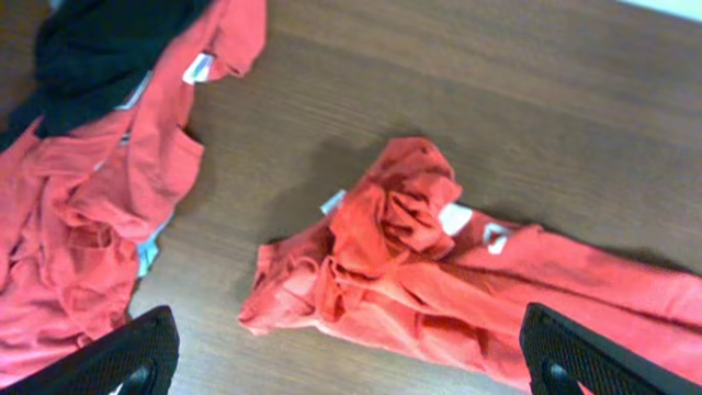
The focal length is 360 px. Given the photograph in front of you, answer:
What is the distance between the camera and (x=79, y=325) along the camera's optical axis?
0.372 meters

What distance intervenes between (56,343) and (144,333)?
0.409 m

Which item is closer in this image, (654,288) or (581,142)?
(654,288)

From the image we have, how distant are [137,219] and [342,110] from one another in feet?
0.790

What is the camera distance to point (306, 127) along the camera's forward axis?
409 millimetres

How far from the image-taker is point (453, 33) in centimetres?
41.4

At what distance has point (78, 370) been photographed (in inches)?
2.45

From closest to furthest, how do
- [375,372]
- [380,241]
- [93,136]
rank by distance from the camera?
[380,241] < [93,136] < [375,372]

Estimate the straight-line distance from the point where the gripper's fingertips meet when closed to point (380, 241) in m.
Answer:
0.219

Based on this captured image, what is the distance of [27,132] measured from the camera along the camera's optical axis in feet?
1.154

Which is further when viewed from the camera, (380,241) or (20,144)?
(20,144)

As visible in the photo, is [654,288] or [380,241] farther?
[654,288]

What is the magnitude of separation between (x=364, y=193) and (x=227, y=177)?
0.171 m

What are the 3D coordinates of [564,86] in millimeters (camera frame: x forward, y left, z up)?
(409, -245, 130)

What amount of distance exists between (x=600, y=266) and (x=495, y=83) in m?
0.228

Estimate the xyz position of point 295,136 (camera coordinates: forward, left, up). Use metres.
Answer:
(0.408, 0.065, 0.070)

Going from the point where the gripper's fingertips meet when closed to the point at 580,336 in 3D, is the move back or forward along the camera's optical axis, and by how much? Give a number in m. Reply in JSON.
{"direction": "back", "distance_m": 0.022}

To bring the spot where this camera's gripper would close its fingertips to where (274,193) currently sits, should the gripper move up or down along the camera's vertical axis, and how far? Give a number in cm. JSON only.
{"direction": "up", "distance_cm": 3.9}

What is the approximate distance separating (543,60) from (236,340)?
47.3 centimetres

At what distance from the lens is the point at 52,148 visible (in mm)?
330

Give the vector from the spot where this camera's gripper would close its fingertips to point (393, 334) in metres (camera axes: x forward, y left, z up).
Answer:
(0.275, -0.043, -0.108)

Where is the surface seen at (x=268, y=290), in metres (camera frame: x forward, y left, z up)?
(0.355, 0.084, -0.092)

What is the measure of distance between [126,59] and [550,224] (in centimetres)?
48.4

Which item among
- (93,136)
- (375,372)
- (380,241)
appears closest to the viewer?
(380,241)

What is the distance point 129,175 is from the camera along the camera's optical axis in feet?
1.140

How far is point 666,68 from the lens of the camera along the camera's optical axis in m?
0.409

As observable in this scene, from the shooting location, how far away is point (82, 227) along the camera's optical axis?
36.0 centimetres
